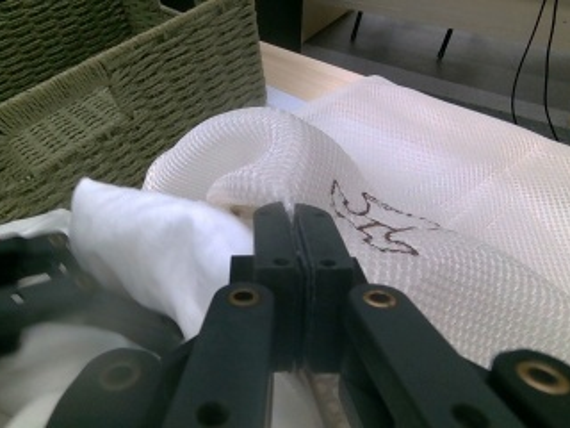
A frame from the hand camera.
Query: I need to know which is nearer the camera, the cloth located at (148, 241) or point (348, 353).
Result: The nearer one is point (348, 353).
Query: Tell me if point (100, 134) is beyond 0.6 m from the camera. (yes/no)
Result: no
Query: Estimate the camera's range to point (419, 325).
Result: 0.065 m.
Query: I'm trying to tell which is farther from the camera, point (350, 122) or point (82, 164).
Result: It would be point (350, 122).
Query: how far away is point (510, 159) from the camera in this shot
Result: I'd estimate 0.316 m.
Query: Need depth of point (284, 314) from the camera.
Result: 0.081 m, roughly.
